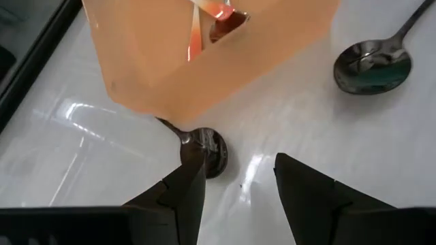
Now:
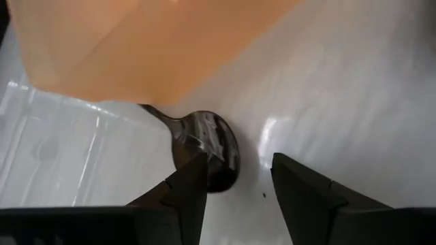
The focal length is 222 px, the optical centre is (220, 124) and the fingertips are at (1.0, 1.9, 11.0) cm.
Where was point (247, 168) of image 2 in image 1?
[230, 167]
